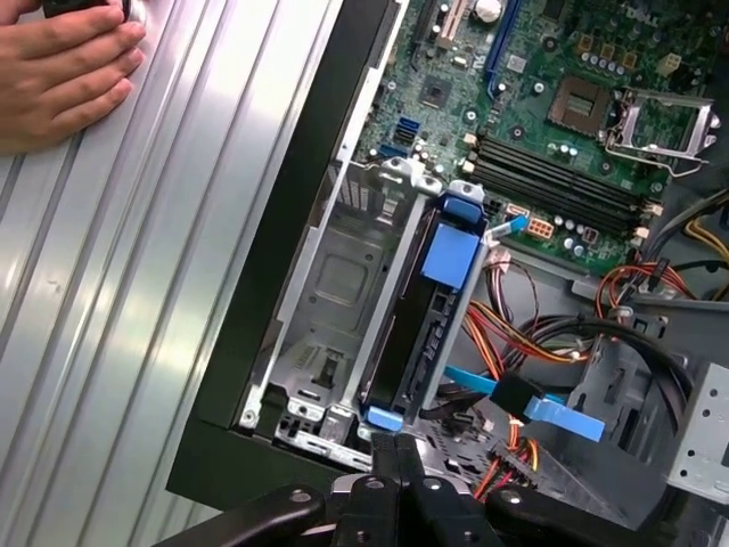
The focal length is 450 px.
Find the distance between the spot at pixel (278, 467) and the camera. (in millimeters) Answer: Relative to the camera, the spot at pixel (278, 467) sits at a depth of 197 millimeters.
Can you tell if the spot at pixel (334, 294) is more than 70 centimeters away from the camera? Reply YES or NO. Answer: NO
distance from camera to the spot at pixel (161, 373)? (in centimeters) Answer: The distance from the camera to the spot at pixel (161, 373) is 37.1 centimeters.
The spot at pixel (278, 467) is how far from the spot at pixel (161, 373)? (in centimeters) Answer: In the real scene, the spot at pixel (161, 373) and the spot at pixel (278, 467) are separated by 21.8 centimeters, point to point.
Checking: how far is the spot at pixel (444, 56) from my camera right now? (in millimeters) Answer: The spot at pixel (444, 56) sits 352 millimeters from the camera.
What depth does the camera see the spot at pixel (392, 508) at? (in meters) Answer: The camera sees the spot at pixel (392, 508) at a depth of 0.099 meters.
